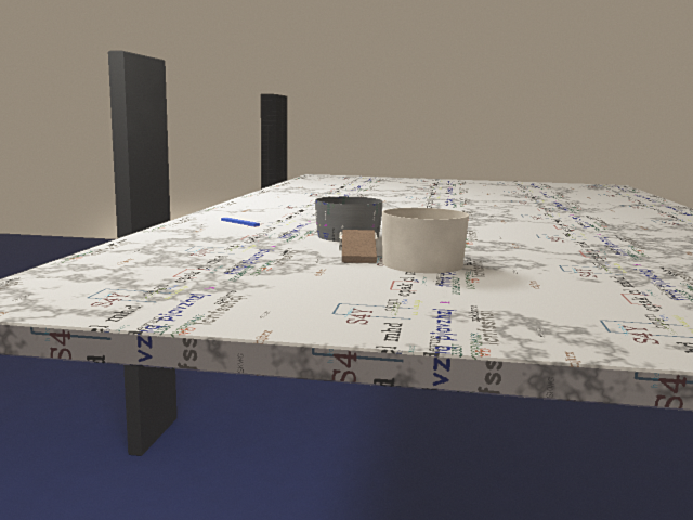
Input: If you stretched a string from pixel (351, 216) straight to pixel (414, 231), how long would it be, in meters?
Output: 0.20 m
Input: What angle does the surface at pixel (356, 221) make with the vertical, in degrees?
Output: 4 degrees
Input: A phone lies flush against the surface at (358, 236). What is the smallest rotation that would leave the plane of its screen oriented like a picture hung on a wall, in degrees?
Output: 78 degrees
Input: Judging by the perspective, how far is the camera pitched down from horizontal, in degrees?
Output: 12 degrees
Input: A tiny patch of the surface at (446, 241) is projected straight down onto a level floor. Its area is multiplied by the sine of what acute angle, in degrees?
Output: 3 degrees
